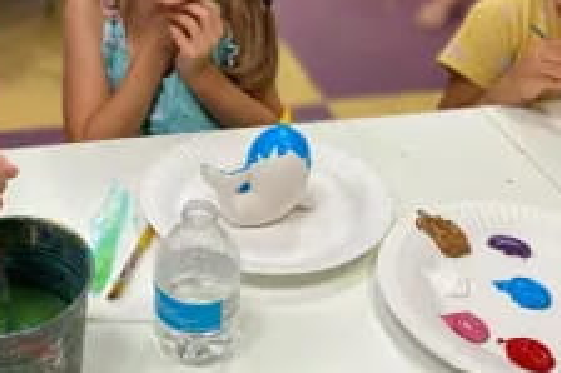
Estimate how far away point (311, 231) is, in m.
0.958
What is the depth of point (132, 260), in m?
0.889
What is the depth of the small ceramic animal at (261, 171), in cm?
93.2
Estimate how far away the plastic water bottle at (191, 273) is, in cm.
79.2
